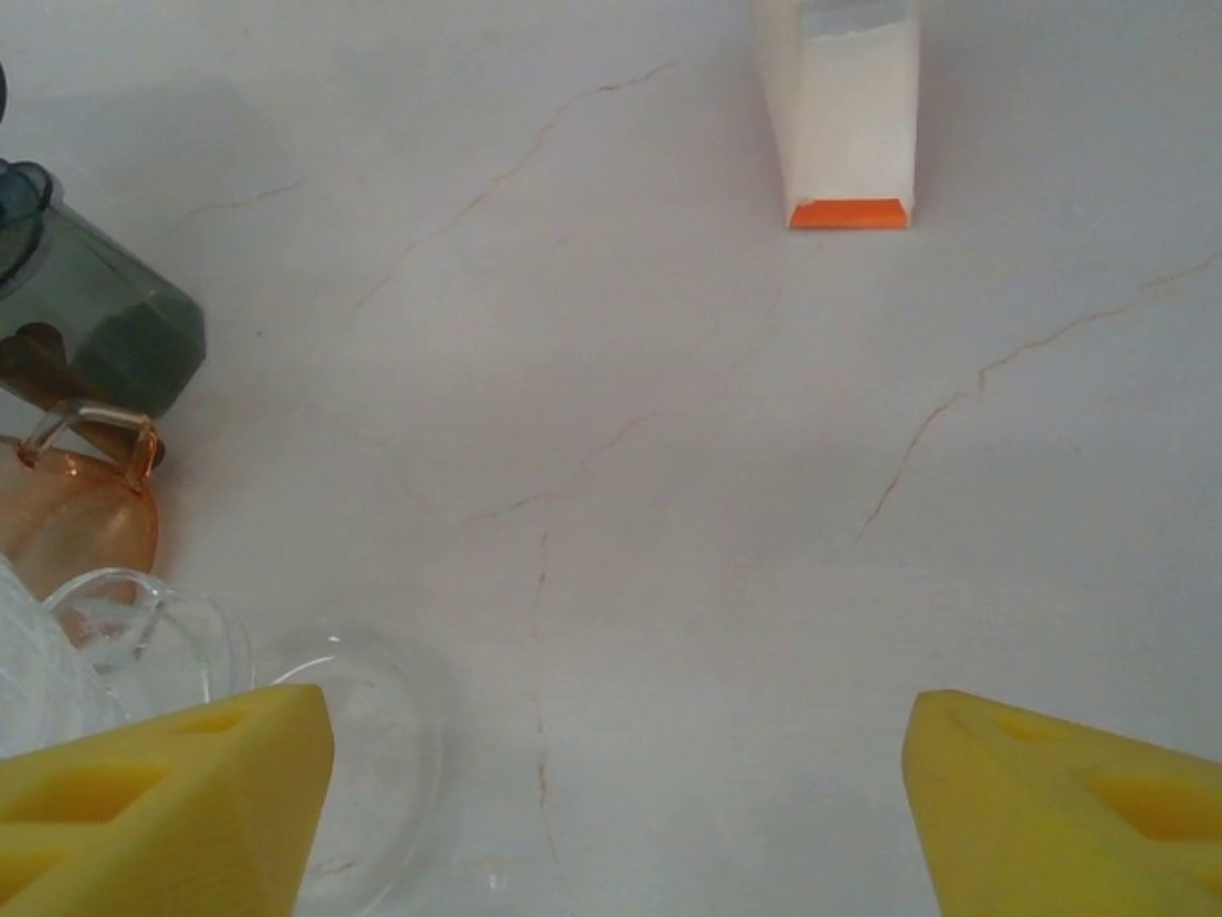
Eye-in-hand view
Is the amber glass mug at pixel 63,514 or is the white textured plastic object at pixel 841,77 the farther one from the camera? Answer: The amber glass mug
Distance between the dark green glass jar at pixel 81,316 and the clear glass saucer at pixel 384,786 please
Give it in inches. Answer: 9.6 inches
